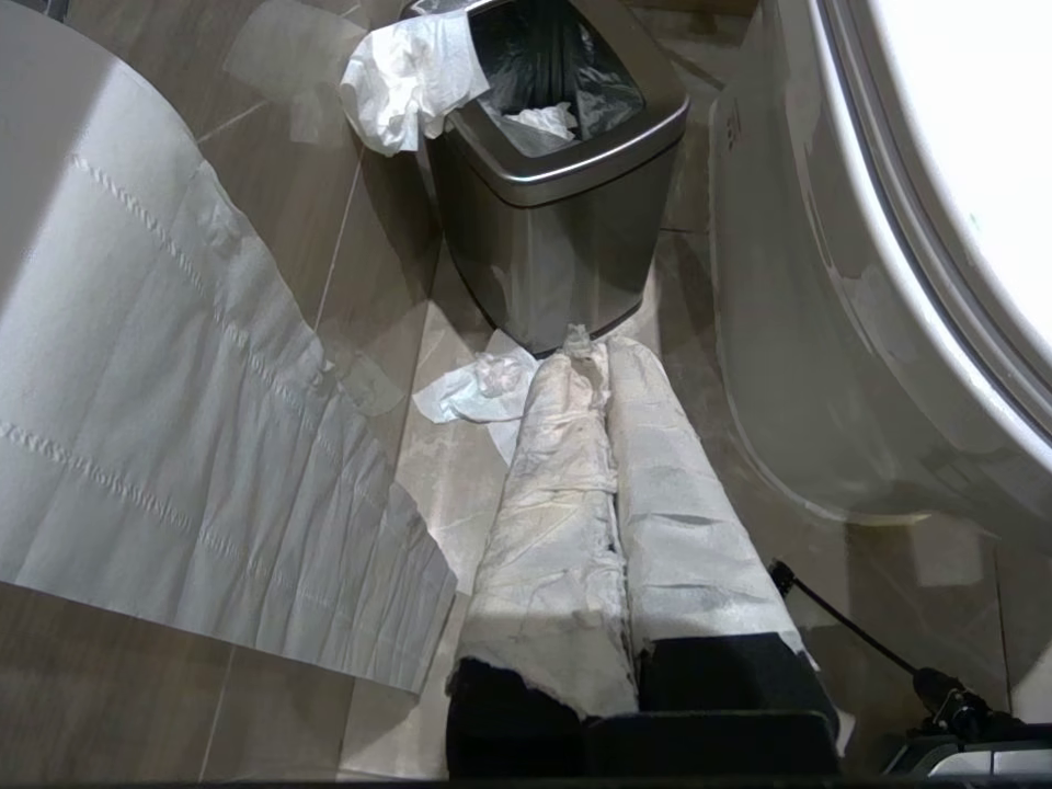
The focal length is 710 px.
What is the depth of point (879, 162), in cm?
35.2
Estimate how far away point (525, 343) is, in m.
0.764
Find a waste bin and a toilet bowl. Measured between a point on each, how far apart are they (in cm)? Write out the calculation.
Waste bin: at (550, 198), depth ≈ 53.6 cm
Toilet bowl: at (969, 162), depth ≈ 32.0 cm
Offset across the image ≈ 19.0 cm
Depth offset = 53.6 - 32.0 = 21.6 cm
Total distance = sqrt(offset across the image^2 + depth offset^2) = sqrt(19.0^2 + 21.6^2) = 28.8 cm
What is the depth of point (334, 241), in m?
0.522
